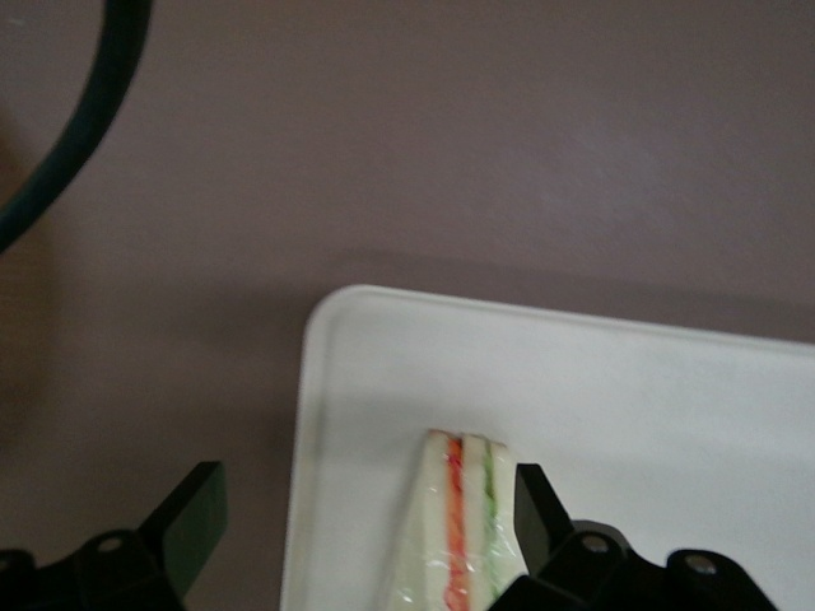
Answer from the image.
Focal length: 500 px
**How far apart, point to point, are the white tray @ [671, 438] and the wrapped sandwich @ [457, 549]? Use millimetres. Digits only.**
135

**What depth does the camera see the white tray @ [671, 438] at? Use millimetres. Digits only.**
273

